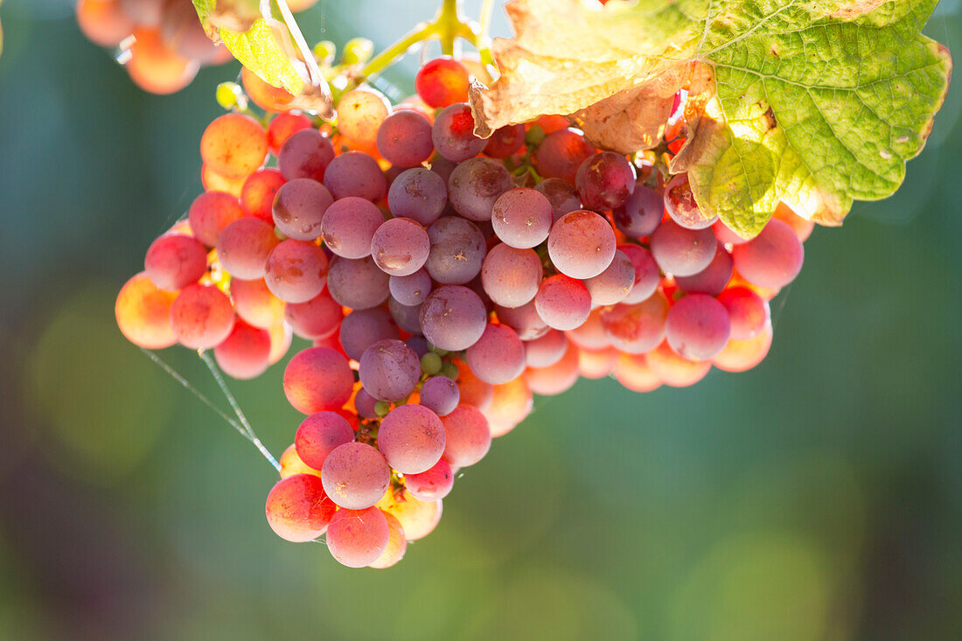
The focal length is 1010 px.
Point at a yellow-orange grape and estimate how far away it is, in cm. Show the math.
Pixel: (145, 313)
Opposite edges: (133, 277), (157, 348)
Apparent span = sqrt((157 - 133)^2 + (348 - 277)^2) = 75 px
True span: about 1.8 cm
Depth = focal length * true span / apparent span = 1010 * 1.8 / 75 = 24.2 cm
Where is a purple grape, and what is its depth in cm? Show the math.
Pixel: (477, 187)
Opposite edges: (455, 209), (501, 163)
Apparent span = sqrt((501 - 455)^2 + (209 - 163)^2) = 65 px
True span: about 1.3 cm
Depth = focal length * true span / apparent span = 1010 * 1.3 / 65 = 20.2 cm
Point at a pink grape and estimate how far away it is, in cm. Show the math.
Pixel: (770, 256)
Opposite edges: (741, 275), (798, 238)
Apparent span = sqrt((798 - 741)^2 + (275 - 238)^2) = 68 px
True span: about 1.5 cm
Depth = focal length * true span / apparent span = 1010 * 1.5 / 68 = 22.3 cm
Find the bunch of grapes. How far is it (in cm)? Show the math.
Pixel: (439, 289)
Opposite edges: (116, 314), (799, 261)
Apparent span = sqrt((799 - 116)^2 + (314 - 261)^2) = 685 px
True span: about 14.2 cm
Depth = focal length * true span / apparent span = 1010 * 14.2 / 685 = 20.9 cm
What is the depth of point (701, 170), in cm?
18.9
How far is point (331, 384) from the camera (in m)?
0.209
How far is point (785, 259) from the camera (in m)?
0.221
